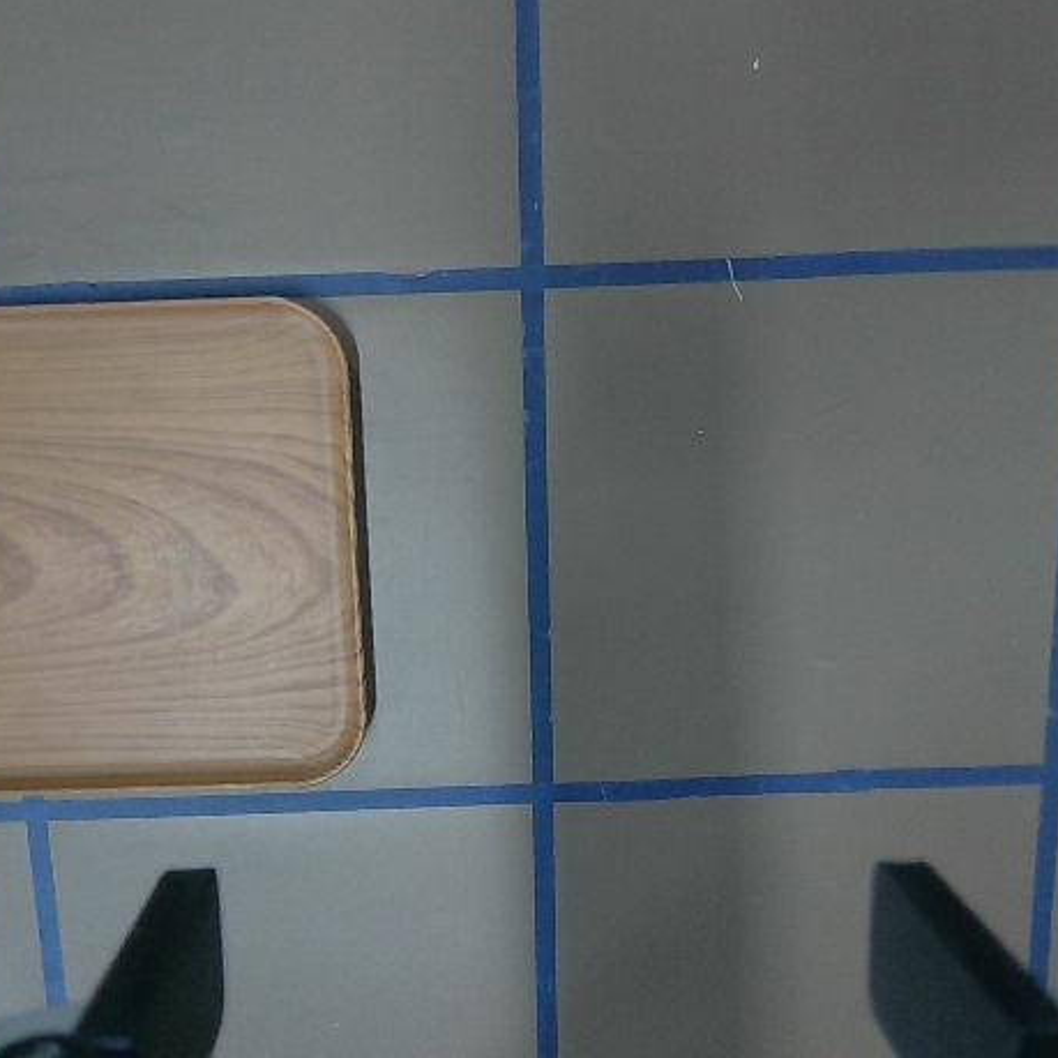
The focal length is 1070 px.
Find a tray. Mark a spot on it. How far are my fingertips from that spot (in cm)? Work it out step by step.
Where the fingertips would meet: pixel (538, 891), depth ≈ 16.0 cm
Tray: pixel (38, 549), depth ≈ 48.2 cm
Forward = object depth - fingertip depth = 48.2 - 16.0 = 32.2 cm
Right of the fingertips ≈ -20.2 cm
Down from the fingertips ≈ -3.7 cm
Straight-line distance = sqrt(forward^2 + right^2 + down^2) = sqrt(32.2^2 + (-20.2)^2 + (-3.7)^2) = 38.2 cm
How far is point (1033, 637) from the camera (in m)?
0.490
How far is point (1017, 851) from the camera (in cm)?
50.9
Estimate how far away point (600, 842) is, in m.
0.509
